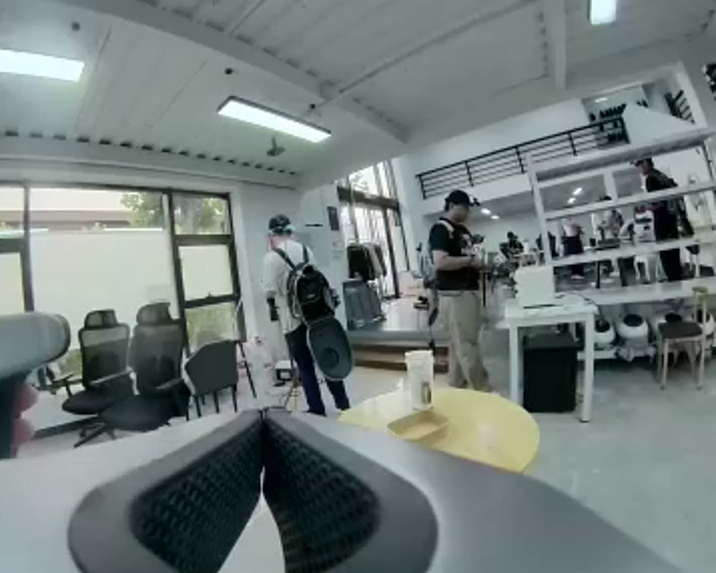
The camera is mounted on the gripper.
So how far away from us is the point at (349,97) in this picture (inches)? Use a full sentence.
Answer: The distance from the camera to the point at (349,97) is 106.4 inches.
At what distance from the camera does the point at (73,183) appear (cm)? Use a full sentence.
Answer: The depth of the point at (73,183) is 212.9 centimeters.
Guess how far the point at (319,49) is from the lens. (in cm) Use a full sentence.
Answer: Relative to the camera, the point at (319,49) sits at a depth of 190.4 centimeters.
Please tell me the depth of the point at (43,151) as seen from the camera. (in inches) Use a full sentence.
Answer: The range from the camera to the point at (43,151) is 63.3 inches.
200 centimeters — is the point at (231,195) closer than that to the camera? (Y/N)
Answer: N.
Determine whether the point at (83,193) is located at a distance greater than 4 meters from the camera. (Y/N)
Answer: N.
